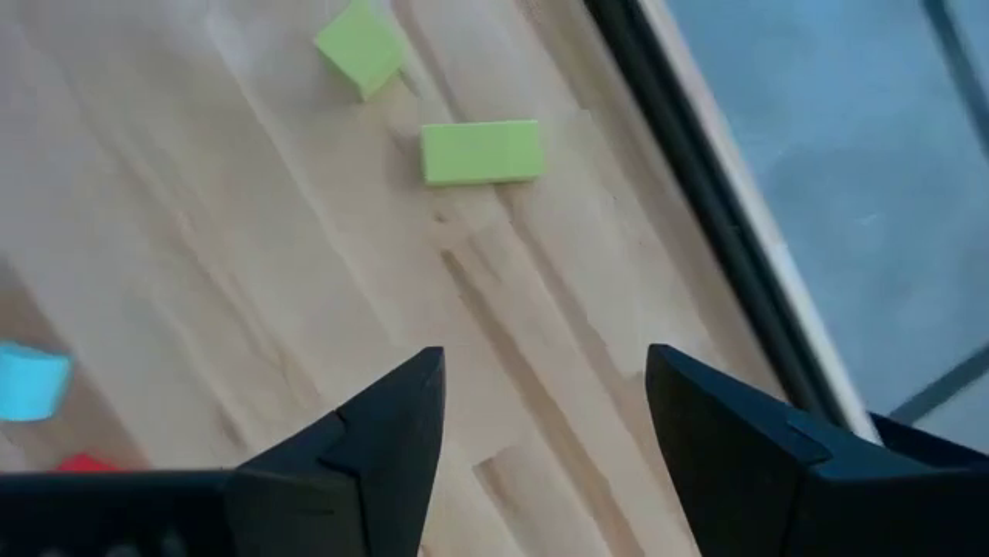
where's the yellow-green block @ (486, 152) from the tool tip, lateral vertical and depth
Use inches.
0.8 inches left, 1.1 inches up, 6.7 inches forward.
